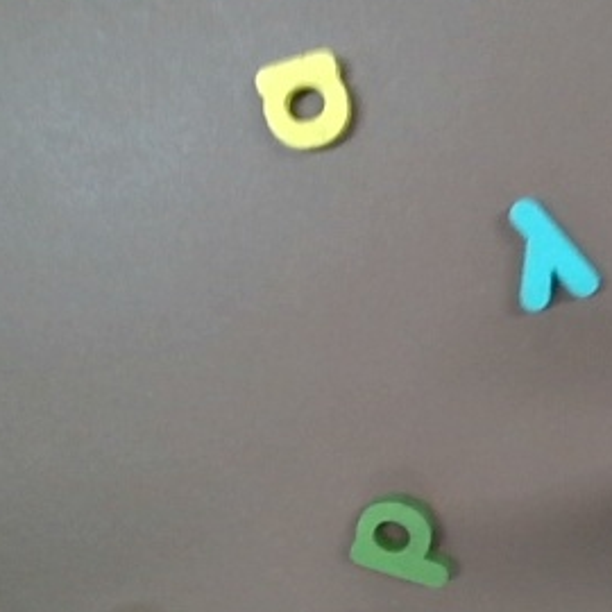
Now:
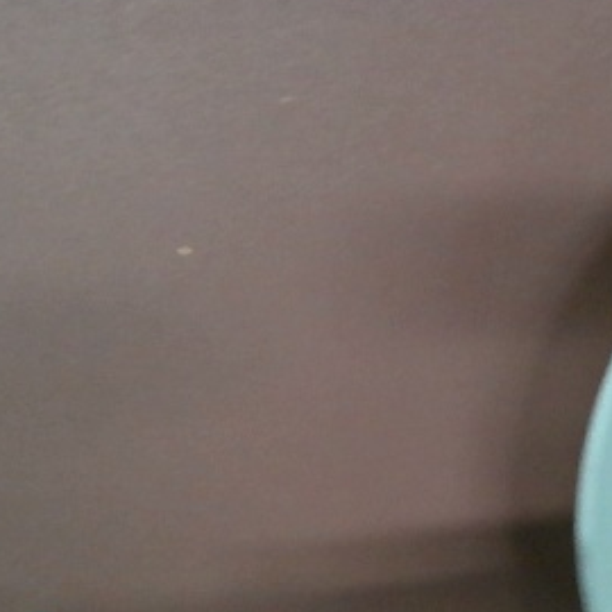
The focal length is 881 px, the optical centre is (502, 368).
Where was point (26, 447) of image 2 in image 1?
[511, 47]
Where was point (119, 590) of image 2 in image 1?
[587, 166]
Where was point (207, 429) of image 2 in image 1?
out of view
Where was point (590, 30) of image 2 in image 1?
out of view
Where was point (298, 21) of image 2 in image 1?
out of view
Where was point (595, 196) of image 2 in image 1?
out of view
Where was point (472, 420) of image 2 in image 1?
out of view
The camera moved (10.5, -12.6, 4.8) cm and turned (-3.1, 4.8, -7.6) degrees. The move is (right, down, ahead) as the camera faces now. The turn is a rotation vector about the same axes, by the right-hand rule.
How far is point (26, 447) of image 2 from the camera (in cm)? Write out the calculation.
Same point in image 1: (511, 47)
Lens distortion: small
Without the rotation = (511, 47) rotated by (3.1, -4.8, 7.6) degrees = (483, -9)
Parallax in x = 483 - 26 = 457 px
Pixels from centre = 483 - 502 = -19 px
Depth = (focal length * move right - pixels from centre * move ahead) / parallax = (881 * 10.5 - (-19) * 4.8) / 457 = (9250.5 - (-91.2)) / 457 = 9341.7 / 457 = 20.4 cm
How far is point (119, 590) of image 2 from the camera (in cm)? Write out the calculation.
Same point in image 1: (587, 166)
Lens distortion: small
Without the rotation = (587, 166) rotated by (3.1, -4.8, 7.6) degrees = (543, 125)
Parallax in y = 125 - 590 = -465 px
Pixels from centre = 125 - 368 = -243 px
Depth = (focal length * move down - pixels from centre * move ahead) / parallax = (881 * (-12.6) - (-243) * 4.8) / (-465) = (-11100.6 - (-1166.4)) / (-465) = -9934.2 / (-465) = 21.4 cm
